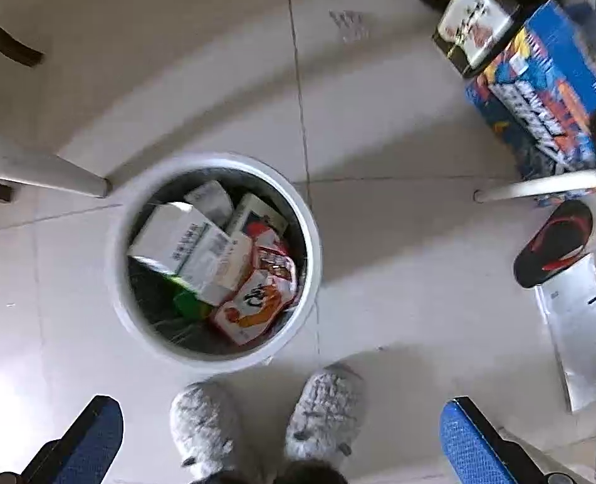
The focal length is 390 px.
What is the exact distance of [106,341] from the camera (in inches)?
26.83

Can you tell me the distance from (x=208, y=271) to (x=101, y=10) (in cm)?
77.3

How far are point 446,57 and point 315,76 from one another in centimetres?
28.0

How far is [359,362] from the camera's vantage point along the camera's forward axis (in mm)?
667

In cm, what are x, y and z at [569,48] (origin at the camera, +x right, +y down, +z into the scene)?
(36.4, -27.4, 37.7)

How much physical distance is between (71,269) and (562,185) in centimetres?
85.3

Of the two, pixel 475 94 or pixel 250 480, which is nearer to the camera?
pixel 250 480

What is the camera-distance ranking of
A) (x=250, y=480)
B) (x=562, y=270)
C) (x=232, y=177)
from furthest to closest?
(x=562, y=270) > (x=250, y=480) > (x=232, y=177)

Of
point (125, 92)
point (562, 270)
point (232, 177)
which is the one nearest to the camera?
point (232, 177)

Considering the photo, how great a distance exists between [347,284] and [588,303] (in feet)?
1.73

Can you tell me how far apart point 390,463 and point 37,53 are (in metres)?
1.22

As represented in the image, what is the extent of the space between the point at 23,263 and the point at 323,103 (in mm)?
715

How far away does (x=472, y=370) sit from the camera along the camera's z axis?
0.66m

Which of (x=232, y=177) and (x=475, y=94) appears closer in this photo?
(x=232, y=177)

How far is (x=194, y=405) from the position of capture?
61.7 centimetres

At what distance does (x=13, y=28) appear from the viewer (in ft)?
2.44

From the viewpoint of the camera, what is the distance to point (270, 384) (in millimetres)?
668

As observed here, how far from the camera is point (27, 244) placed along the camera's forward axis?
27.56 inches

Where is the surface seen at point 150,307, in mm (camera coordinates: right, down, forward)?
(-184, 79, 453)

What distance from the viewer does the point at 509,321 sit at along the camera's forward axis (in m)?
0.66

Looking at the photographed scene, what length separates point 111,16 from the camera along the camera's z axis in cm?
73.0

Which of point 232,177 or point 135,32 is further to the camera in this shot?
point 135,32

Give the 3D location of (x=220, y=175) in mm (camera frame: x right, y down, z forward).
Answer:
(-93, -81, 459)
